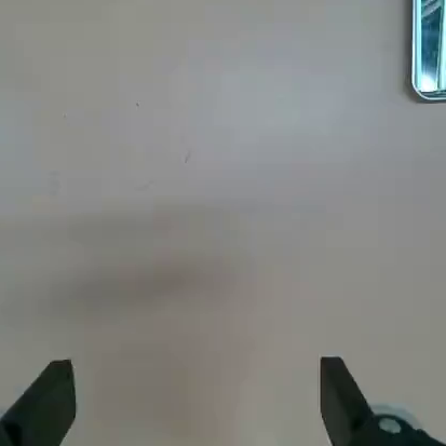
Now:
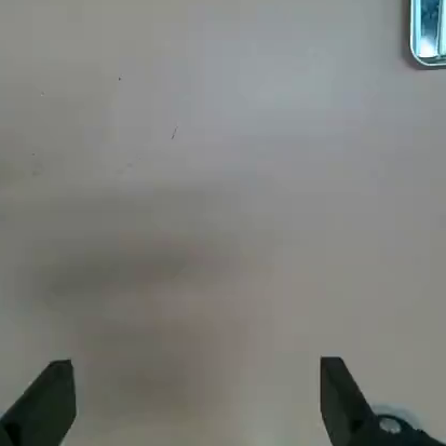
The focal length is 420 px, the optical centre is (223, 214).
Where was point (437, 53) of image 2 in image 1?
[437, 88]
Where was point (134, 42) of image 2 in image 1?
[153, 71]
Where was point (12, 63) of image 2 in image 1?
[37, 87]
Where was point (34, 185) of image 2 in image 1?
[51, 202]
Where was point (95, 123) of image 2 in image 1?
[113, 145]
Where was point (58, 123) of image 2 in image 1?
[78, 144]
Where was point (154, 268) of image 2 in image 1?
[164, 285]
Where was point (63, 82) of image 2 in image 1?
[84, 106]
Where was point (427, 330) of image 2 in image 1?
[426, 352]
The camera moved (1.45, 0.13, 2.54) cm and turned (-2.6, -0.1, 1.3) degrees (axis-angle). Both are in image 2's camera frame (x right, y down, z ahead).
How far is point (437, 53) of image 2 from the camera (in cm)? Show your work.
Same point in image 1: (437, 88)
Lens distortion: small
Corrected for the turn = (437, 88) rotated by (2.6, 0.1, -1.3) degrees = (438, 62)
Parallax in y = 62 - 53 = 9 px, too small to triangulate
Depth: about 52.9 cm
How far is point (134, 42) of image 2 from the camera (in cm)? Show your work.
Same point in image 1: (153, 71)
Lens distortion: small
Corrected for the turn = (153, 71) rotated by (2.6, 0.1, -1.3) degrees = (149, 51)
Parallax in x = 149 - 134 = 15 px
Pixels from centre = 149 - 223 = -74 px
Depth = (focal length * move right - pixels from centre * move ahead) / parallax = (420 * 1.45 - (-74) * 2.54) / 15 = (609 - (-187.96)) / 15 = 796.96 / 15 = 53.1 cm
